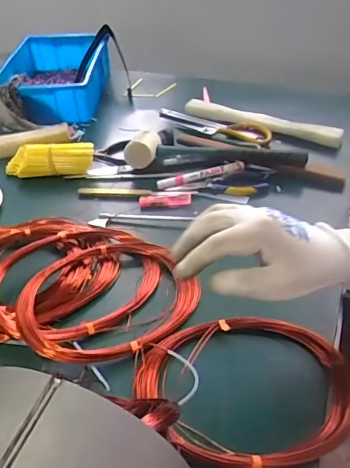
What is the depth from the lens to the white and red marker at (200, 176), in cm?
71.8
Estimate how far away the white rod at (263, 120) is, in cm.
85.2
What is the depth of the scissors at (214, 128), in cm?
85.6
